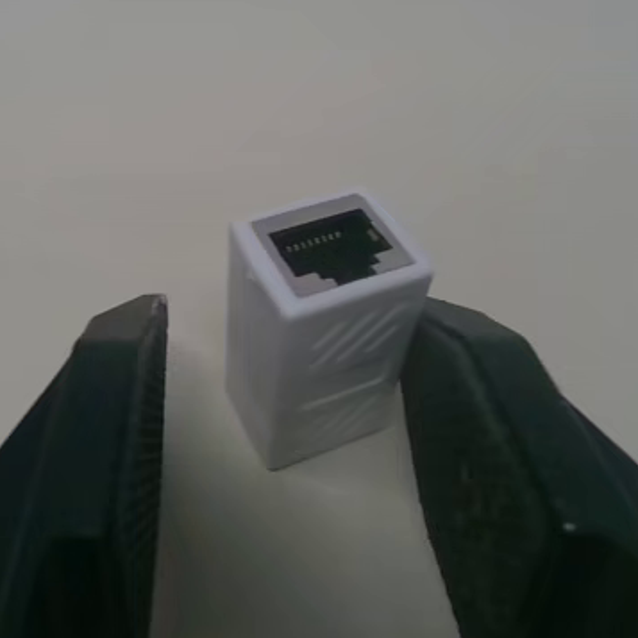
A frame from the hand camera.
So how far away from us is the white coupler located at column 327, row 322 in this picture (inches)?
3.2 in.
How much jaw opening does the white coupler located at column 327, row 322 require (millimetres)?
24 mm.
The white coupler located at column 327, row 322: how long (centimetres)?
3.4 cm.
